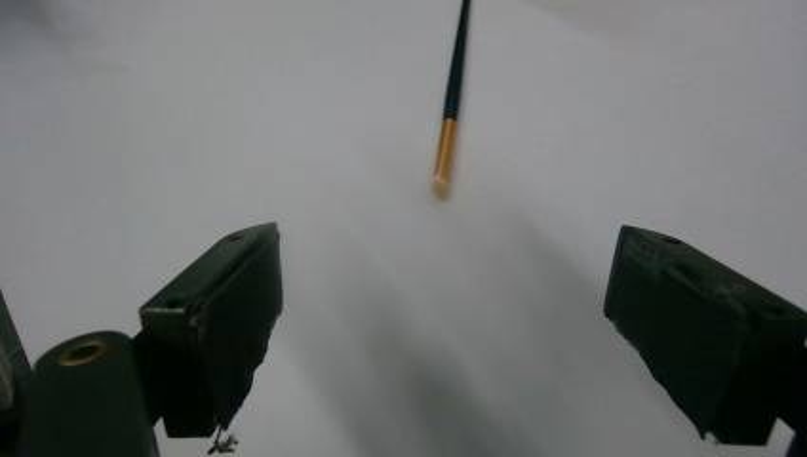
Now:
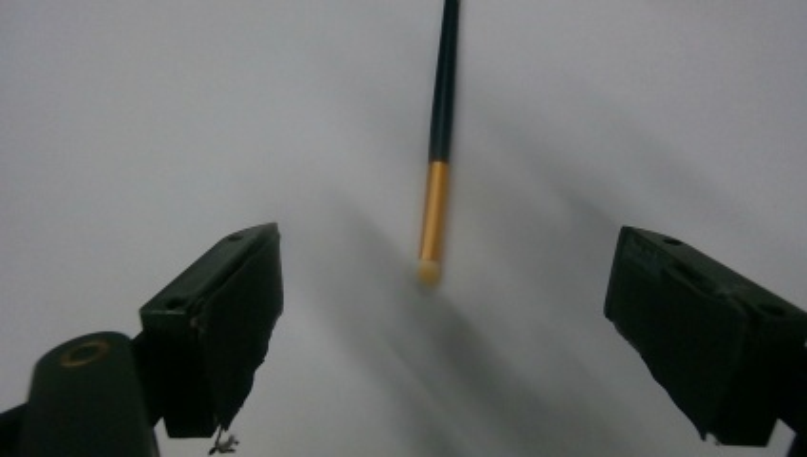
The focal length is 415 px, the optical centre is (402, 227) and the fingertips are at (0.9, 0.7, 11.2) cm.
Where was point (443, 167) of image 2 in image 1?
[453, 124]
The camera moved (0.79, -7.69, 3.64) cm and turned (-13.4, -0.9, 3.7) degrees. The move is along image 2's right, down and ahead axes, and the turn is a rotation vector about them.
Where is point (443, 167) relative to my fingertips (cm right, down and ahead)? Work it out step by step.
Same point in image 1: (453, 124)
Lens distortion: small
Without the rotation = (453, 124) rotated by (13.4, 0.9, -3.7) degrees = (454, 8)
Parallax in y = 8 - 167 = -159 px
Pixels from centre = 8 - 227 = -219 px
Depth = (focal length * move down - pixels from centre * move ahead) / parallax = (415 * (-7.69) - (-219) * 3.64) / (-159) = (-3191.35 - (-797.16)) / (-159) = -2394.19 / (-159) = 15.1 cm
Right of the camera = (x - centre x) * depth / focal length = (443 - 402) * 15.1 / 415 = 1.5 cm
Down from the camera = (y - centre y) * depth / focal length = (167 - 227) * 15.1 / 415 = -2.2 cm
Offset = (right, down, depth) - fingertips = (1.5, -2.2, 15.1) - (0.9, 0.7, 11.2) = (0.6, -2.9, 3.9) cm
Between the fingers? no
